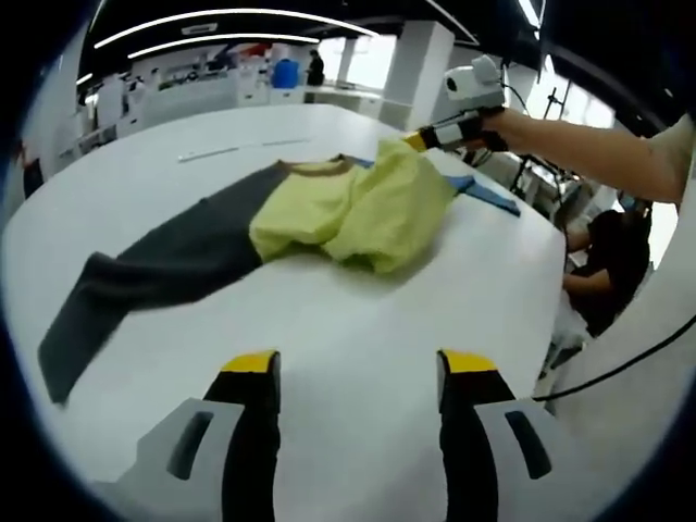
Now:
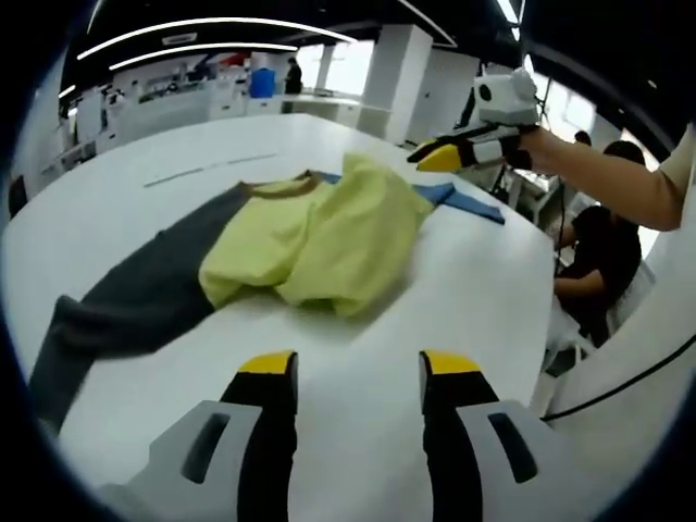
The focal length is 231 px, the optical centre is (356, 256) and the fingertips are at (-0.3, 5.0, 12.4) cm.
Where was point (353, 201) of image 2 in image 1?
[391, 177]
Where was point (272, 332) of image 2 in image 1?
[316, 285]
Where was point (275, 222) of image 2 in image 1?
[317, 193]
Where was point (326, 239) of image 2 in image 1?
[368, 207]
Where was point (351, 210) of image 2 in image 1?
[390, 184]
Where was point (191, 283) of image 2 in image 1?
[240, 240]
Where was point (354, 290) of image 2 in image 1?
[393, 249]
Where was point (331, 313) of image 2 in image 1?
[370, 271]
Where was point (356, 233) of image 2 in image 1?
[393, 203]
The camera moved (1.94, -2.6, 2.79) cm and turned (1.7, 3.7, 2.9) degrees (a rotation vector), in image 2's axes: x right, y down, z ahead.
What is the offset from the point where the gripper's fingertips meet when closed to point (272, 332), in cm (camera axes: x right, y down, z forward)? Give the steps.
In image 1: (316, 285)
Lens distortion: too large to triangulate
Depth by eye ≈ 15.8 cm
Right of the camera ≈ -6.3 cm
Down from the camera ≈ 5.6 cm
Offset = (right, down, depth) - fingertips = (-6.3, 5.6, 15.8) - (-0.3, 5.0, 12.4) = (-6.0, 0.6, 3.4) cm
If I closed now, would that point be between the fingertips? no
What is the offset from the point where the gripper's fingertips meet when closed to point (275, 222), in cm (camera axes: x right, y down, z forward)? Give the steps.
In image 1: (317, 193)
Lens distortion: small
Corrected for the turn = (317, 193) rotated by (-1.7, -3.7, -2.9) degrees = (299, 202)
Parallax in x = 299 - 275 = 24 px
Pixels from centre = 299 - 356 = -57 px
Depth = (focal length * move right - pixels from centre * move ahead) / parallax = (231 * 1.94 - (-57) * 2.79) / 24 = (448.14 - (-159.03)) / 24 = 607.17 / 24 = 25.3 cm
Right of the camera ≈ -9.4 cm
Down from the camera ≈ -4.0 cm
Offset = (right, down, depth) - fingertips = (-9.4, -4.0, 25.3) - (-0.3, 5.0, 12.4) = (-9.1, -9.0, 12.9) cm
If I closed now, would that point be between the fingertips? no
